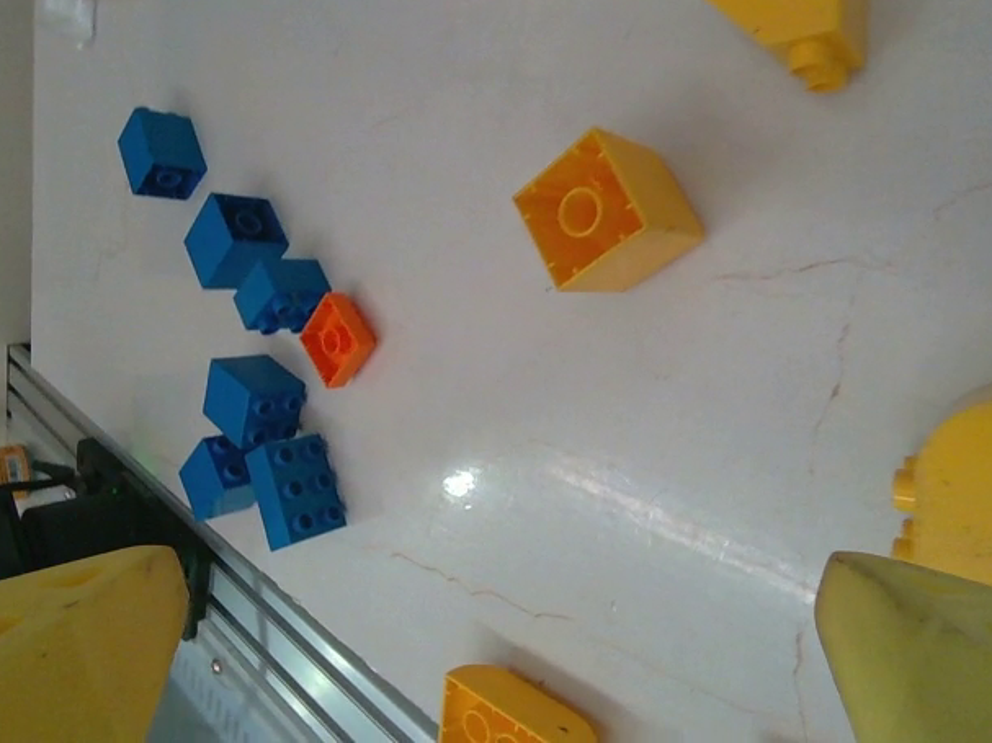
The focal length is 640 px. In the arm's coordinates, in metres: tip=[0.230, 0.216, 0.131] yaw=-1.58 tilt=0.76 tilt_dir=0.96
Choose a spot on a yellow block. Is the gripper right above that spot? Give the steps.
Yellow block: at (610, 216)
Spot straight below the gripper: (753, 446)
Gap right in the picture ≈ -0.027 m
Gap up in the picture ≈ 0.064 m
Picture right, in the arm's axes = (cos(yaw), sin(yaw)) = (cos(-1.58), sin(-1.58)) = (-0.009, -1.000)
Picture up, in the arm's axes = (-sin(yaw), cos(yaw)) = (1.000, -0.009)
Move = gap right * picture right + gap up * picture up = -0.027 * (-0.009, -1.000) + 0.064 * (1.000, -0.009) = (0.064, 0.026) m
Goal = tip + move = (0.230, 0.216) + (0.064, 0.026) = (0.294, 0.242) m
Length of the move = sqrt(0.064^2 + 0.026^2) = 0.069 m
Lined up (within 0.02 m)? 0.069 >= 0.02, so no
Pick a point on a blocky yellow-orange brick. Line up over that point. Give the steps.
Blocky yellow-orange brick: at (801, 8)
Spot straight below the gripper: (753, 446)
Gap right in the picture ≈ 0.017 m
Gap up in the picture ≈ 0.107 m
Picture right, in the arm's axes = (cos(yaw), sin(yaw)) = (cos(-1.58), sin(-1.58)) = (-0.009, -1.000)
Picture up, in the arm's axes = (-sin(yaw), cos(yaw)) = (1.000, -0.009)
Move = gap right * picture right + gap up * picture up = 0.017 * (-0.009, -1.000) + 0.107 * (1.000, -0.009) = (0.107, -0.018) m
Goal = tip + move = (0.230, 0.216) + (0.107, -0.018) = (0.337, 0.198) m
Length of the move = sqrt(0.107^2 + (-0.018)^2) = 0.109 m
Lined up already (within 0.02 m)? 0.109 >= 0.02, so no
